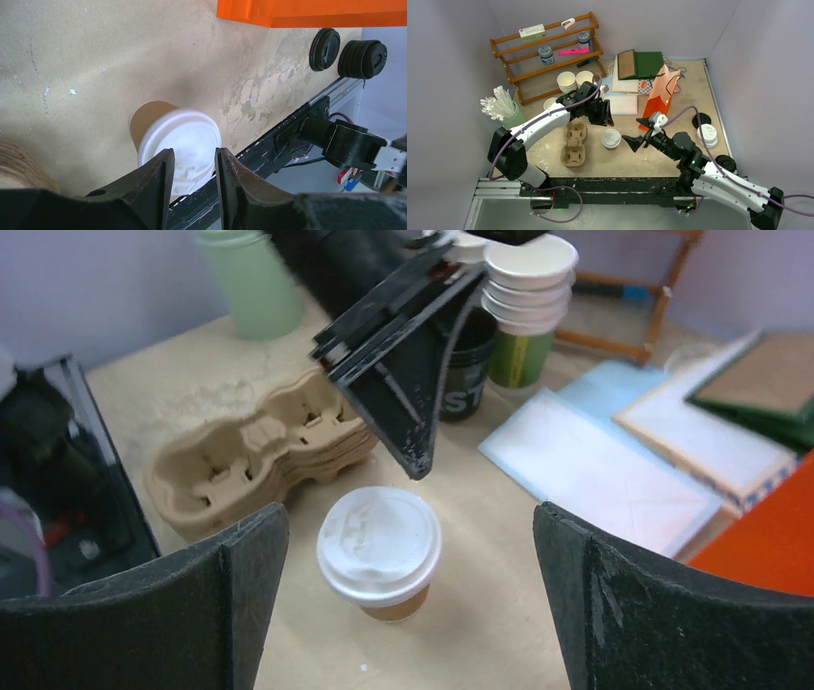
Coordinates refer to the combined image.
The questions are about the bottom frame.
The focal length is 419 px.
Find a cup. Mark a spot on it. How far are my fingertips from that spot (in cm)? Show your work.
Where the fingertips would meet: pixel (410, 510), depth ~ 15.0 cm
Cup: pixel (378, 540), depth ~ 27.5 cm
Ahead = object depth - fingertip depth = 27.5 - 15.0 = 12.5 cm
Right of the fingertips ~ -2.1 cm
Down from the fingertips ~ 3.3 cm
Distance = sqrt(ahead**2 + right**2 + down**2) = sqrt(12.5**2 + (-2.1)**2 + 3.3**2) = 13.1 cm
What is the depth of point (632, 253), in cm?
56.7
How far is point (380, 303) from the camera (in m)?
0.199
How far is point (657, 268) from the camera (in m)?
0.556
